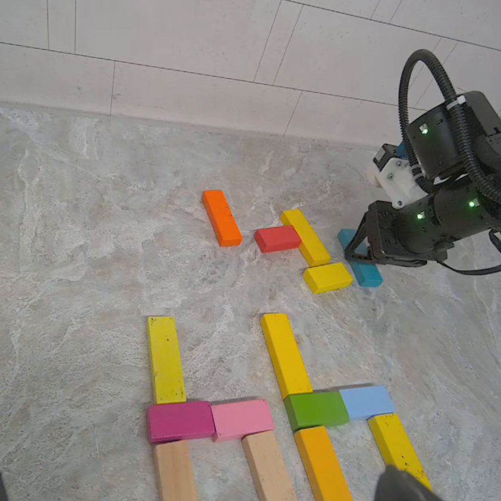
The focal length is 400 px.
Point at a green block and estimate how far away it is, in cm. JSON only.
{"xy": [314, 409], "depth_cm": 39.8}
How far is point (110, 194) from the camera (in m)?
0.518
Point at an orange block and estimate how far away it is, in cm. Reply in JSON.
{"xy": [227, 233], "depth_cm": 51.4}
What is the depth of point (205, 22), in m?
0.570
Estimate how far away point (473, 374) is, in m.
0.485
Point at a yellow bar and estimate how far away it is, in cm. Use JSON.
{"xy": [160, 324], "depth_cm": 41.4}
